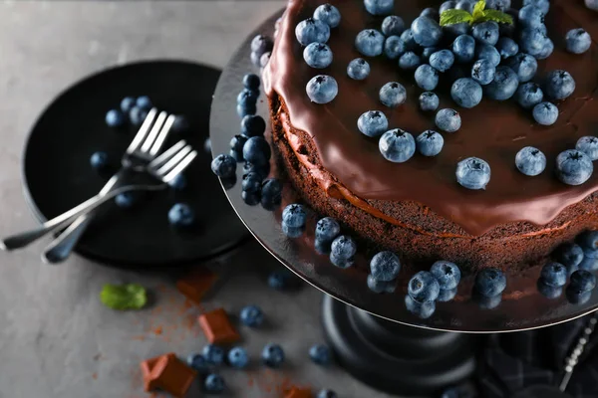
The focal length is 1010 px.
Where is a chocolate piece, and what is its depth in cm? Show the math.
Position in the image: (218, 327)
Edges: (202, 314), (235, 341)
Apparent size = √((235 − 202)² + (341 − 314)²) = 43 px
Real size ≈ 2.7 cm
Distance = focal length × real size / apparent size = 1010 × 2.7 / 43 = 63.4 cm
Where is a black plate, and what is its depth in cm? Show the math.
Position in the image: (91, 134)
Edges: (69, 89), (202, 258)
Apparent size = √((202 − 69)² + (258 − 89)²) = 215 px
Real size ≈ 14.4 cm
Distance = focal length × real size / apparent size = 1010 × 14.4 / 215 = 67.6 cm
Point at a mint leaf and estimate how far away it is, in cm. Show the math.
Position in the image: (124, 297)
Edges: (100, 296), (147, 298)
Apparent size = √((147 − 100)² + (298 − 296)²) = 47 px
Real size ≈ 3.0 cm
Distance = focal length × real size / apparent size = 1010 × 3.0 / 47 = 64.5 cm
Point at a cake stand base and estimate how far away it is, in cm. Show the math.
Position in the image: (396, 350)
Edges: (324, 330), (471, 372)
Apparent size = √((471 − 324)² + (372 − 330)²) = 153 px
Real size ≈ 9.6 cm
Distance = focal length × real size / apparent size = 1010 × 9.6 / 153 = 63.4 cm
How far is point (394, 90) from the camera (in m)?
0.502
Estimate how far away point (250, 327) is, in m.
0.655
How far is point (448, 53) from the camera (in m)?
0.509
